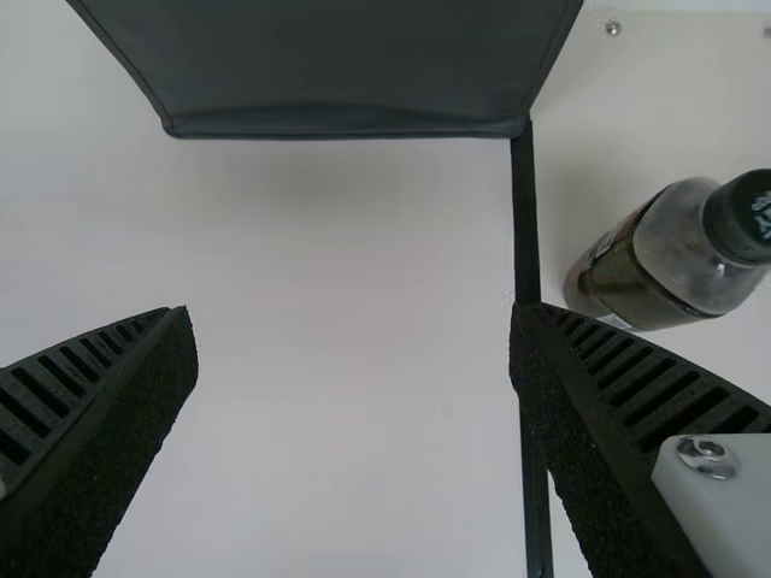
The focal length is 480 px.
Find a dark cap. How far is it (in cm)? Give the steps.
Pixel: (741, 217)
Edge pixels: (737, 177), (737, 260)
Size in pixels = 260 - 177 = 83 px
Physical size ~ 3.6 cm
Distance from the camera = focal length * physical size / size in pixels = 480 * 3.6 / 83 = 20.8 cm
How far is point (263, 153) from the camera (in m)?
0.388
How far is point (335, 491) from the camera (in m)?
0.327
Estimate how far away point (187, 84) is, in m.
0.332
